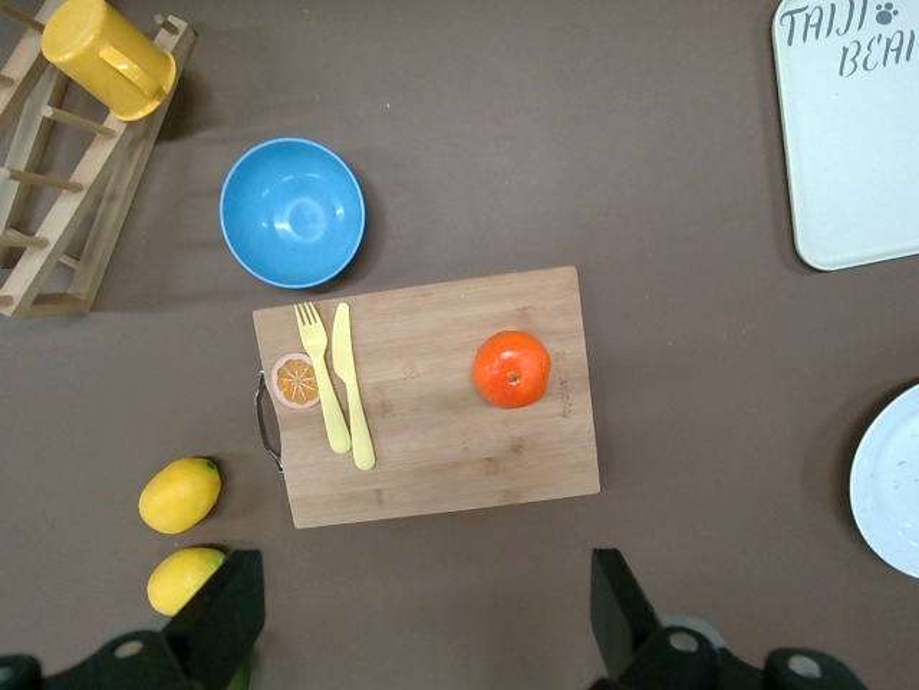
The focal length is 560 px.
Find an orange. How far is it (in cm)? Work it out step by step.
Position in the image: (511, 367)
Edges: (473, 369), (549, 369)
Apparent size = 549 - 473 = 76 px
True size ~ 7.0 cm
Depth = focal length * true size / apparent size = 560 * 7.0 / 76 = 51.6 cm
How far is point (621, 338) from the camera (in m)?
0.571
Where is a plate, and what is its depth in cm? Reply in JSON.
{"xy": [885, 467], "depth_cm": 56.7}
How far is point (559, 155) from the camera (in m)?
0.547
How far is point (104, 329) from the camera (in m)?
0.584
